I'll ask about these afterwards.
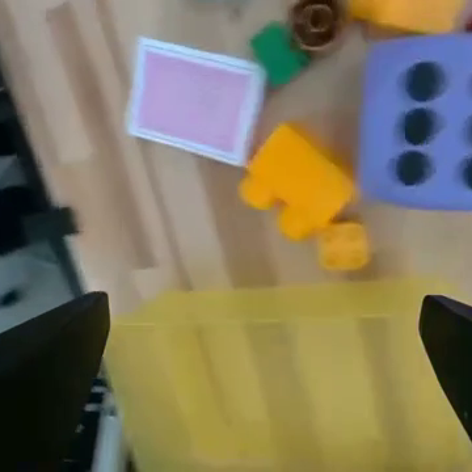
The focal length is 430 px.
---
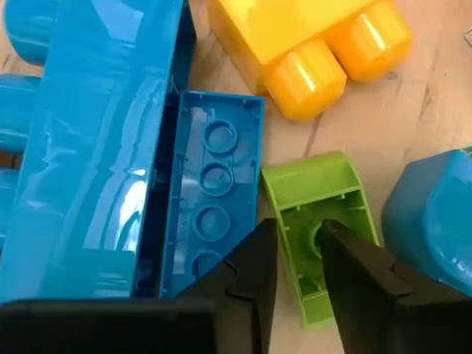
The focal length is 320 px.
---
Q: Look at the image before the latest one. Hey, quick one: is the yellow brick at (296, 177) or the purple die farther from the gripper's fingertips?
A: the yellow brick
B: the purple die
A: A: the yellow brick
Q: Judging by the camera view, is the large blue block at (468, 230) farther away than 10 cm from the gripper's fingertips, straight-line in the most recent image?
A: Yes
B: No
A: B: No
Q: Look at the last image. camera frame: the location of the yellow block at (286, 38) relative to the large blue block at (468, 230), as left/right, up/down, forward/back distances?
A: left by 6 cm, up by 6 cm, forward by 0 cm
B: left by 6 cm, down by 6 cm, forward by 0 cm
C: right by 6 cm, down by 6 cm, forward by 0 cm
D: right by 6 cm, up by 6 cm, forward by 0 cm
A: A: left by 6 cm, up by 6 cm, forward by 0 cm
